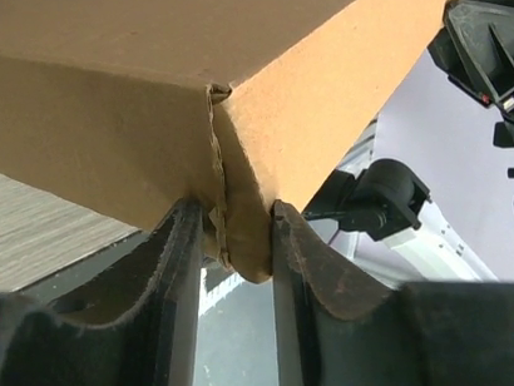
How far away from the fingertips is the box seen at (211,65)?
around 1.8 in

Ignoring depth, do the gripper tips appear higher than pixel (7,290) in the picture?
yes

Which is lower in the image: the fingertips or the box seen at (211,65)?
the fingertips

